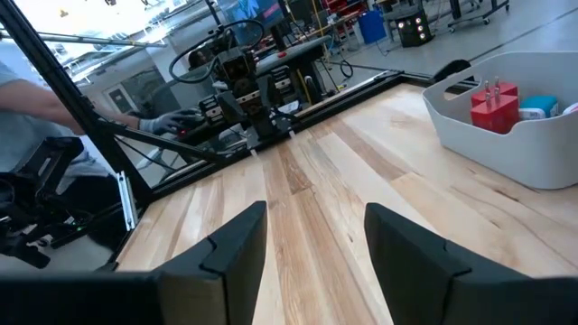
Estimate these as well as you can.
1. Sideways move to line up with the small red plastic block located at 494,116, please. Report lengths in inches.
9.0 inches right, approximately.
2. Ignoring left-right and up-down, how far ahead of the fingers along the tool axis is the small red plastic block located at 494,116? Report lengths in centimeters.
Still 24.4 centimeters.
